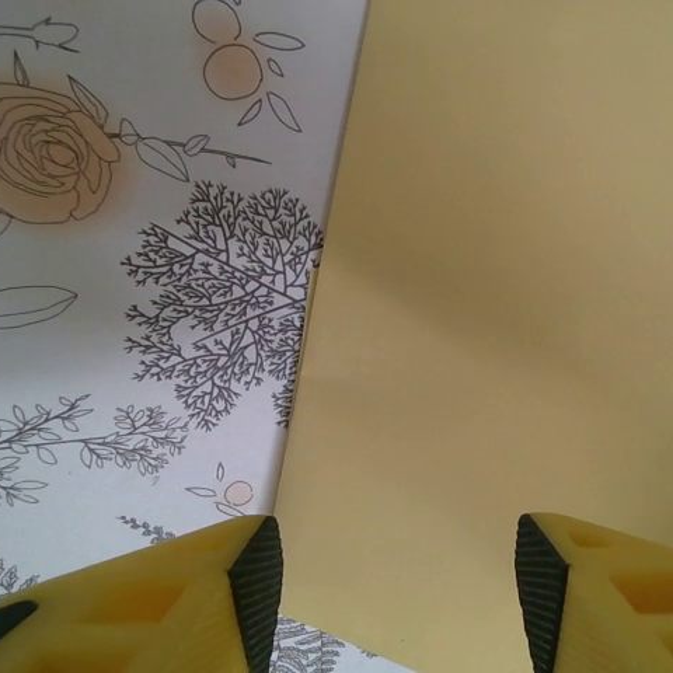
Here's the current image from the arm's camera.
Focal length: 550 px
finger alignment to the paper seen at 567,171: right 43 millimeters and up 50 millimeters
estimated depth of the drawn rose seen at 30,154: 106 millimeters
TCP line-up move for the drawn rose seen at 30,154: left 72 millimeters and up 58 millimeters
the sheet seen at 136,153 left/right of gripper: left
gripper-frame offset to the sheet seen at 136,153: left 55 millimeters, up 57 millimeters and forward 50 millimeters
